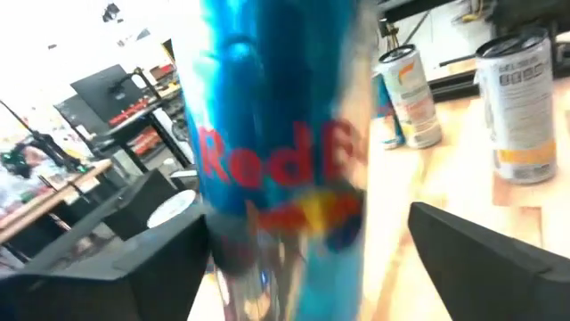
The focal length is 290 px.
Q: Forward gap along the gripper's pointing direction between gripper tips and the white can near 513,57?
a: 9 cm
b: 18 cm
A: b
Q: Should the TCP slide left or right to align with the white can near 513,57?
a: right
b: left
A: a
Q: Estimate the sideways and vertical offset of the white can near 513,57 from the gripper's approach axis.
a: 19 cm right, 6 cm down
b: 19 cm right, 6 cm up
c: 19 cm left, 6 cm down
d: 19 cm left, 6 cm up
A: b
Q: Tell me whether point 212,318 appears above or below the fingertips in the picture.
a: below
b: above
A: a
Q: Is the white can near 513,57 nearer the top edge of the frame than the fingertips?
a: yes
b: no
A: a
